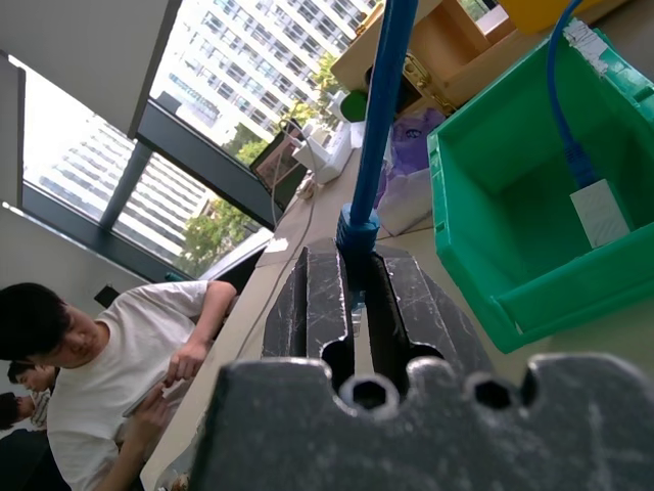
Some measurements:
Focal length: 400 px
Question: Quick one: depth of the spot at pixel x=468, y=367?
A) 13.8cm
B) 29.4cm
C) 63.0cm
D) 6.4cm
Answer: D

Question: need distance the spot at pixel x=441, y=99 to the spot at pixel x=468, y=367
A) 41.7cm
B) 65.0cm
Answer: A

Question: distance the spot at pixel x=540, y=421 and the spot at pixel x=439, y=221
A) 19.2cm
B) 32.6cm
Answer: A

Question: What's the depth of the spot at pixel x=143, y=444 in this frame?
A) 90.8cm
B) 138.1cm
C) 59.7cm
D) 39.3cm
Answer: A

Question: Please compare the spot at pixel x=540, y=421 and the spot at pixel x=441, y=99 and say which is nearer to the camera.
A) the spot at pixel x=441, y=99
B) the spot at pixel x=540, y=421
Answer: B

